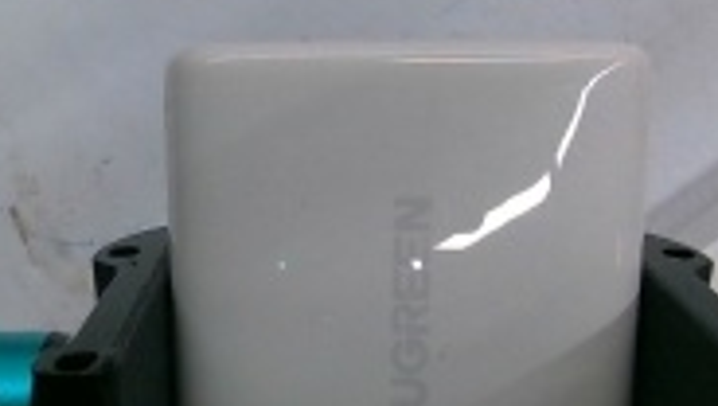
Pixel column 161, row 37 vs pixel column 349, row 208: is the first one nearer the camera? Answer: no
closer one? pixel column 275, row 349 / pixel column 154, row 99 Answer: pixel column 275, row 349
What depth does the camera see pixel column 232, row 126 at? Answer: 3.5 in
